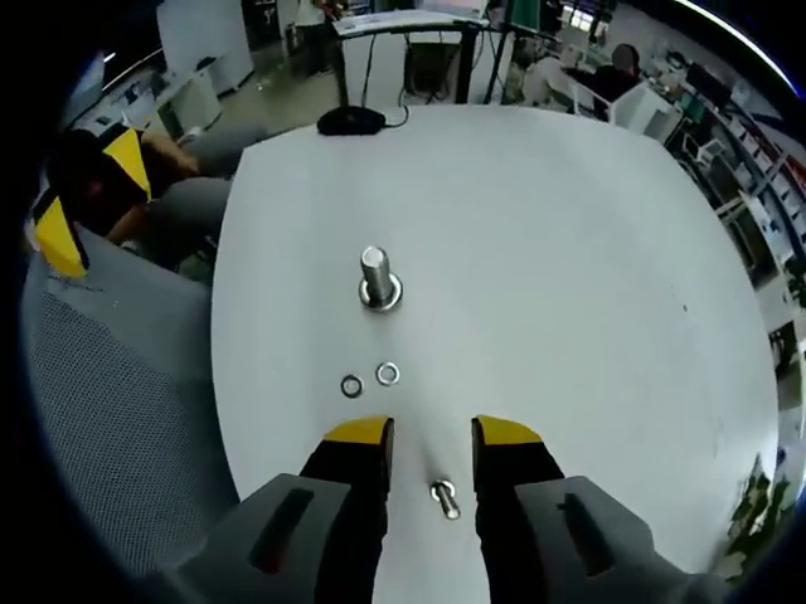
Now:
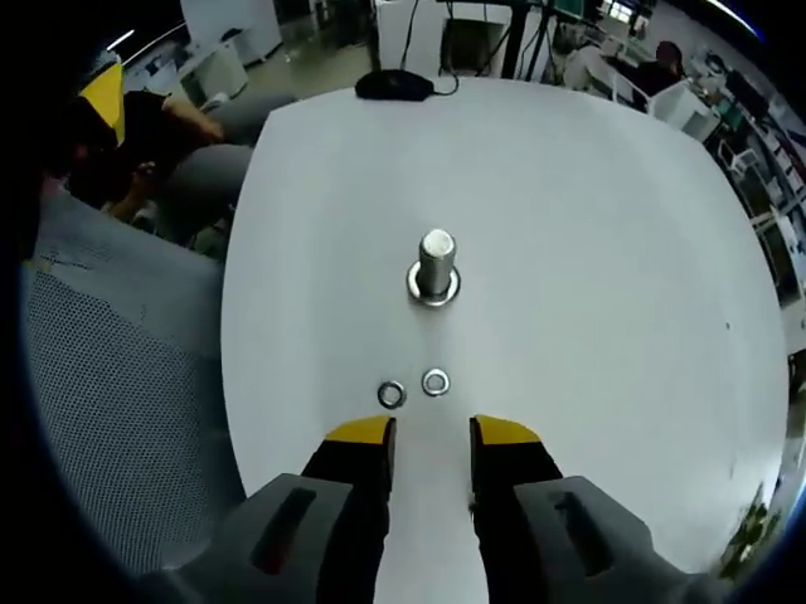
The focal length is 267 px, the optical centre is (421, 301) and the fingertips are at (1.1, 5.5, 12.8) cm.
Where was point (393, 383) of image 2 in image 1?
[353, 376]
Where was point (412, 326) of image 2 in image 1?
[366, 329]
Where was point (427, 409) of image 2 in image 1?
[383, 397]
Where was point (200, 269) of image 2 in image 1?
[190, 293]
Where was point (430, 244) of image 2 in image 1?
[366, 257]
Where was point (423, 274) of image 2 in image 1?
[370, 284]
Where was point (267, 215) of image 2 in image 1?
[246, 245]
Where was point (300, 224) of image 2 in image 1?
[273, 251]
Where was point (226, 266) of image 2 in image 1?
[212, 290]
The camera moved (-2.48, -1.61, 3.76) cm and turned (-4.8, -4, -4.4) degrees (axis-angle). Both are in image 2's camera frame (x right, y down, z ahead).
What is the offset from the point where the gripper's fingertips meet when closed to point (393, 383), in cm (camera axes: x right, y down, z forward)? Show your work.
Match in image 1: (353, 376)
Lens distortion: small
Without the rotation = (353, 376) rotated by (4.8, 4, 4.4) degrees = (369, 347)
Shift in y = 347 − 383 = -36 px
Pixels from centre = 347 − 301 = 46 px
Depth = (focal length × move down − pixels from centre × move ahead) / shift = (267 × (-1.61) − 46 × 3.76) / (-36) = (-429.87 − 172.96) / (-36) = -602.83 / (-36) = 16.7 cm
Right of the camera ≈ -1.8 cm
Down from the camera ≈ 5.4 cm
From the fingertips = (right, down, depth) − fingertips = (-1.8, 5.4, 16.7) − (1.1, 5.5, 12.8) = (-2.9, -0.1, 3.9) cm
Would closing now pinch that exact spot? no
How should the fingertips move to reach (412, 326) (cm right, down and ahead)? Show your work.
Match in image 1: (366, 329)
Lens distortion: small
Without the rotation = (366, 329) rotated by (4.8, 4, 4.4) degrees = (384, 303)
Shift in x = 384 − 412 = -28 px
Pixels from centre = 384 − 421 = -37 px
Depth = (focal length × move right − pixels from centre × move ahead) / shift = (267 × (-2.48) − (-37) × 3.76) / (-28) = (-662.16 − (-139.12)) / (-28) = -523.04 / (-28) = 18.7 cm
Right of the camera = (x − centre x) × depth / focal length = (412 − 421) × 18.7 / 267 = -0.6 cm
Down from the camera = (y − centre y) × depth / focal length = (326 − 301) × 18.7 / 267 = 1.8 cm
From the fingertips = (right, down, depth) − fingertips = (-0.6, 1.8, 18.7) − (1.1, 5.5, 12.8) = (-1.7, -3.7, 5.9) cm
Would closing now pinch that exact spot? no
